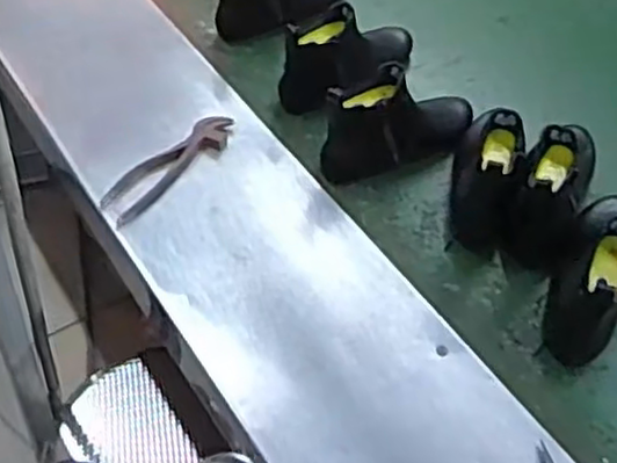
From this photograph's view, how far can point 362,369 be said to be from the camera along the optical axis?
818 mm

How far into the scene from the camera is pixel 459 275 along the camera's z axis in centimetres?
93.7

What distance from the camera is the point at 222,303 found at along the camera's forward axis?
86.2 cm

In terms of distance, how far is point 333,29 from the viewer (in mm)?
1036

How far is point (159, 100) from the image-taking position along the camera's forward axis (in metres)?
1.07

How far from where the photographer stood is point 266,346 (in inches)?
32.78

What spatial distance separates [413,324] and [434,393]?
8.5cm

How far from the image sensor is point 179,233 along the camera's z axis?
0.92 metres

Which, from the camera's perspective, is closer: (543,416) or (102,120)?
(543,416)

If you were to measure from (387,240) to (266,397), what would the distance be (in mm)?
259

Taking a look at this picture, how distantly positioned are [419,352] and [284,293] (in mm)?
154

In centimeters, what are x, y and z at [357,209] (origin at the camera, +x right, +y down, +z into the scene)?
(6.1, -2.8, 98.0)

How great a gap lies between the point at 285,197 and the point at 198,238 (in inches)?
4.55

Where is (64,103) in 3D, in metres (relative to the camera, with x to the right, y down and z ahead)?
(-0.311, -0.166, 1.058)

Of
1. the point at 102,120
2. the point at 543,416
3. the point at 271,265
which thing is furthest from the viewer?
the point at 102,120

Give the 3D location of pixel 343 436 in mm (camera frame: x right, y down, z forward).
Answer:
(34, 183, 768)

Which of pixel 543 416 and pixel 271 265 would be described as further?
pixel 271 265

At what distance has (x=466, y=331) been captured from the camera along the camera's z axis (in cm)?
86.8

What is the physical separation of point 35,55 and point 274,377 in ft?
1.97

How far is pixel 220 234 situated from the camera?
3.039 feet

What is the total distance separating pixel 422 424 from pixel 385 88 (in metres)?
0.39

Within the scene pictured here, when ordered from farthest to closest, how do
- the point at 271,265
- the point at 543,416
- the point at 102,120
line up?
the point at 102,120 → the point at 271,265 → the point at 543,416
